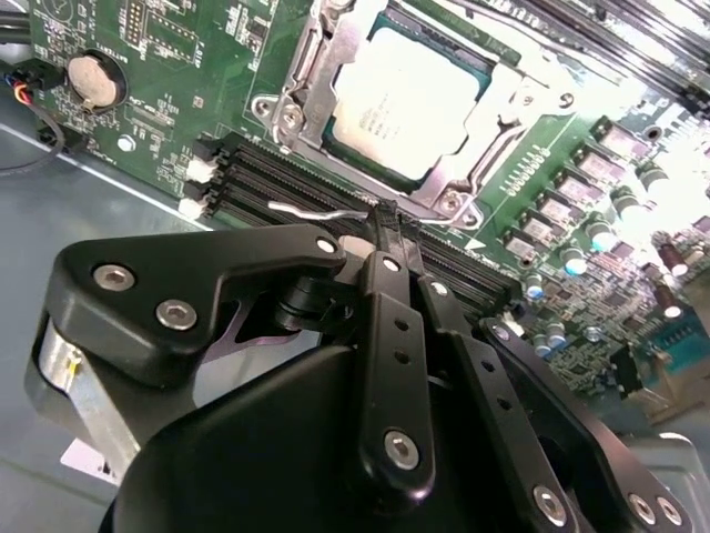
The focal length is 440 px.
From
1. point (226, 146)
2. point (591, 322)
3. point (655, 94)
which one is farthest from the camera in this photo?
point (591, 322)

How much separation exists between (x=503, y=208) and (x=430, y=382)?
0.345 feet

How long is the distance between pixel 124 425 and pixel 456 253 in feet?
0.504

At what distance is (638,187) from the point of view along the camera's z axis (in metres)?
0.159

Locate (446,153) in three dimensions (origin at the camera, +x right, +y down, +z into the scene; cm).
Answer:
(3.4, -4.0, 16.0)

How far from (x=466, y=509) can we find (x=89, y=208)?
18.6 cm

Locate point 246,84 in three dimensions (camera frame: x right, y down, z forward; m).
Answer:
(-0.040, -0.068, 0.167)

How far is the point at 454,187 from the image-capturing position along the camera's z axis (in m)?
0.168

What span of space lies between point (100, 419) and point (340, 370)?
3.9 centimetres

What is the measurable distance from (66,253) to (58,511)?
0.086 m

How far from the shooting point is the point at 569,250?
179mm

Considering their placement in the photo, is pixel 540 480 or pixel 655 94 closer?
pixel 540 480

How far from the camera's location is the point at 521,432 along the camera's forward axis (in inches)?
3.02

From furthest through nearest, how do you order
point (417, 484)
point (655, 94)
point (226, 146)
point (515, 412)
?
point (226, 146) → point (655, 94) → point (515, 412) → point (417, 484)

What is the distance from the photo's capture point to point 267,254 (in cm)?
9.7

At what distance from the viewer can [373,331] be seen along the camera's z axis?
0.281ft

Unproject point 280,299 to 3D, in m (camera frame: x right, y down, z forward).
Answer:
(-0.018, 0.009, 0.108)

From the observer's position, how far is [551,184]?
0.543 ft

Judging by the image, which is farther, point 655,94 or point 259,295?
point 655,94

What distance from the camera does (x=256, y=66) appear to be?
0.162 meters

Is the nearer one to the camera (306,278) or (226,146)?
(306,278)

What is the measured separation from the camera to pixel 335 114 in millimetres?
159

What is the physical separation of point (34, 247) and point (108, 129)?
0.061 meters
